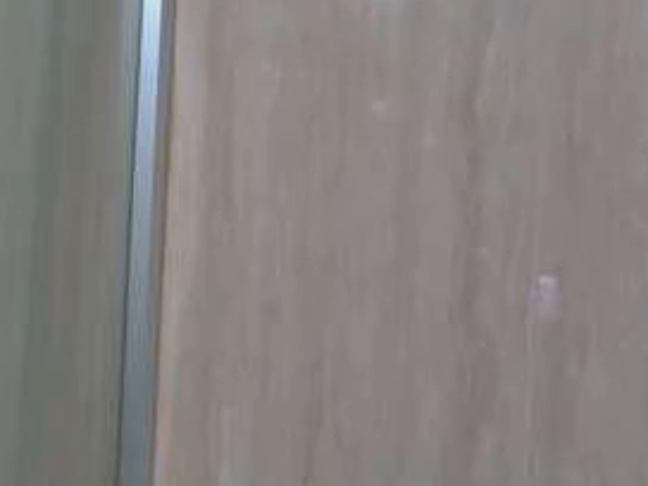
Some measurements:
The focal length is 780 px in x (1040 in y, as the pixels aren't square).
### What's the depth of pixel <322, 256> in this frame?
90.0 cm

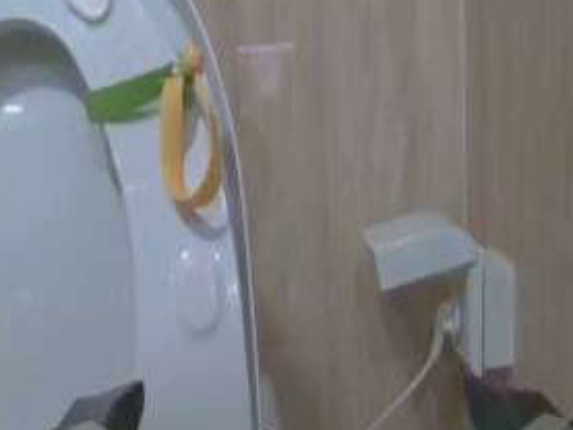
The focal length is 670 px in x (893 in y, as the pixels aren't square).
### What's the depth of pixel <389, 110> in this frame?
86.4 cm

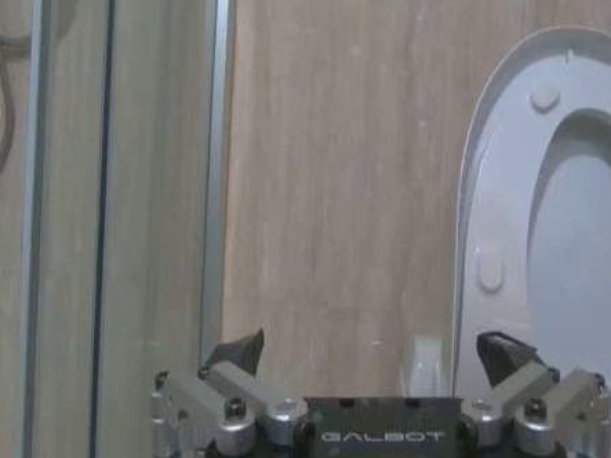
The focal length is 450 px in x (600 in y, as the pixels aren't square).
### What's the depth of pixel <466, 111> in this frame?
86.0 cm

